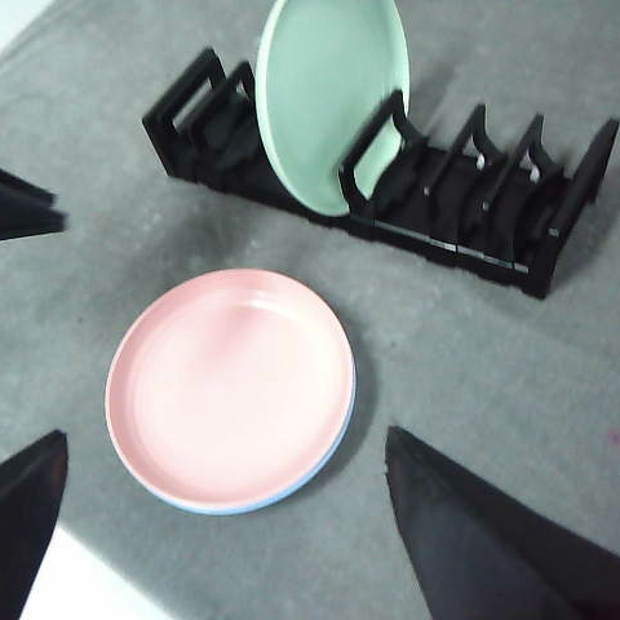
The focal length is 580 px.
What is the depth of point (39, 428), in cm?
52.2
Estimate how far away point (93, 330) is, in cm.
56.6
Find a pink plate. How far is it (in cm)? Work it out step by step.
Pixel: (231, 381)
Edges: (140, 481), (322, 300)
Span in the image = √((322 - 140)² + (481 - 300)²) = 257 px
Physical span ≈ 20.2 cm
Distance = focal length × physical span / span in the image = 580 × 20.2 / 257 = 45.6 cm
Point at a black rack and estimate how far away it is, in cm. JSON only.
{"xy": [492, 213], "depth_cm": 44.2}
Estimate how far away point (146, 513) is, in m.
0.450
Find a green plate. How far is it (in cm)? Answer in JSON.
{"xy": [332, 54], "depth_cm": 48.8}
